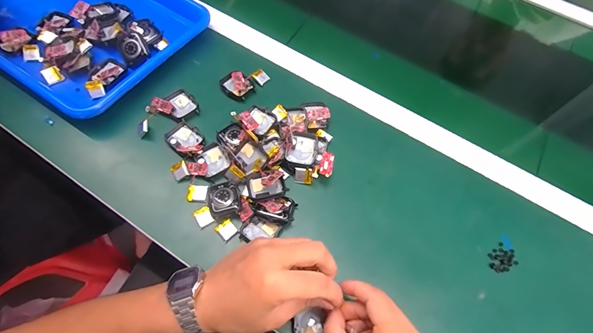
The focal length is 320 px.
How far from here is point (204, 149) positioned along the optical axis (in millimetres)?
396

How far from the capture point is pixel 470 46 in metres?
1.030

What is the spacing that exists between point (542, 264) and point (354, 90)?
0.318 m

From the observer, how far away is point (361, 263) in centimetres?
37.0

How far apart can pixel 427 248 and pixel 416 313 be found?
0.236 ft

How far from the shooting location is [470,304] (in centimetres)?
34.4

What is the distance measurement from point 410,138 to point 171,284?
340 mm

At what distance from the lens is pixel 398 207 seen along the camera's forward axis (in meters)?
0.390

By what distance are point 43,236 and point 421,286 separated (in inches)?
24.21

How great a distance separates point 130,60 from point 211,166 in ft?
0.648

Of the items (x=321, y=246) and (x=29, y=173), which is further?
(x=29, y=173)

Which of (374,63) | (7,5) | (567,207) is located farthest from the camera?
(374,63)

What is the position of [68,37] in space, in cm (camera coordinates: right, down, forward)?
(-31.7, -18.0, 43.7)

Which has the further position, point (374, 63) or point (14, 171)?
point (374, 63)

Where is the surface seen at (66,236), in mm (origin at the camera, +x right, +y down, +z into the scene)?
(-436, 133, 601)

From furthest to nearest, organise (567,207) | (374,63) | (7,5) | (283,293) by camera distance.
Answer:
(374,63)
(7,5)
(567,207)
(283,293)

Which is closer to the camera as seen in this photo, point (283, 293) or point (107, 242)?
point (283, 293)

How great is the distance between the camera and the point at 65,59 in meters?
0.424

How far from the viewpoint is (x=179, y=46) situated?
453 mm

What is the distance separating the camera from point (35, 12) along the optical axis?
1.764ft

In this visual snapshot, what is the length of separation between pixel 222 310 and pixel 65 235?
50.1 centimetres

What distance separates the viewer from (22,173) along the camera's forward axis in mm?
547

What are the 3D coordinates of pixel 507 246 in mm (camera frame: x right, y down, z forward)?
(248, 94, 375)
